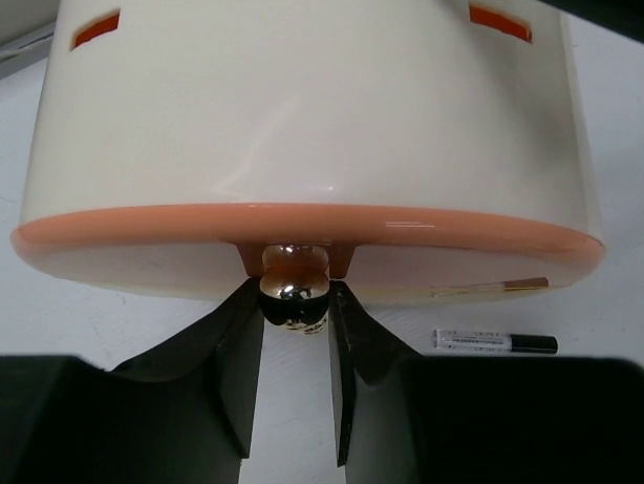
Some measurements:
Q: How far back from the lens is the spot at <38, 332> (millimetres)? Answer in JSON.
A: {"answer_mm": 343}
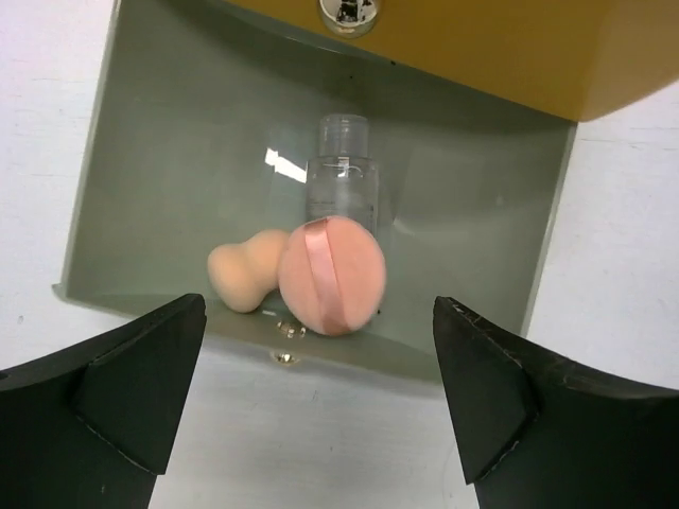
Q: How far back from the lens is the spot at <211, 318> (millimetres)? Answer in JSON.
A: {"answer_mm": 228}
